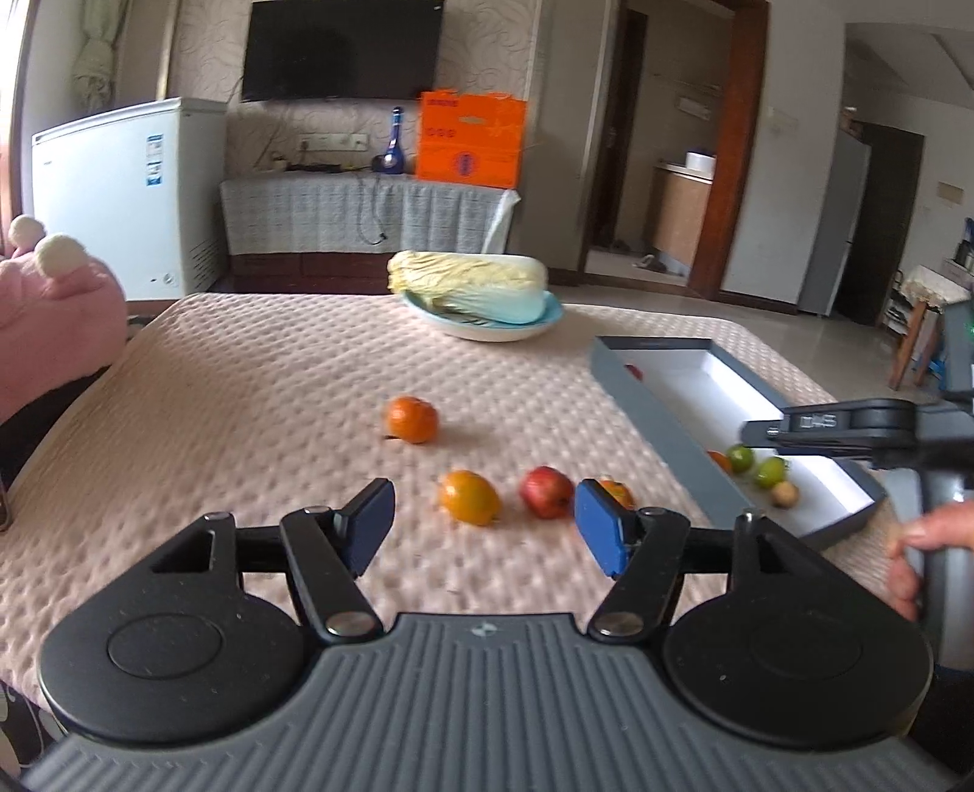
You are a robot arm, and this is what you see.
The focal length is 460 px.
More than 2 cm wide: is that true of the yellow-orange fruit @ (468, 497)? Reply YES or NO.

YES

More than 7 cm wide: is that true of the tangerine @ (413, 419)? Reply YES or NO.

NO

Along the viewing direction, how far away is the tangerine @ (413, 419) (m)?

The camera is 0.342 m from the tangerine @ (413, 419).

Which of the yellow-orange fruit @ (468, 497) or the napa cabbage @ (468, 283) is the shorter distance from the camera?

The yellow-orange fruit.

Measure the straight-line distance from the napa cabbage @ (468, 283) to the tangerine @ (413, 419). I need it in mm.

Looks like 245 mm.

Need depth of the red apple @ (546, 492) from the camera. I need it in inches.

It's roughly 11.4 in from the lens.

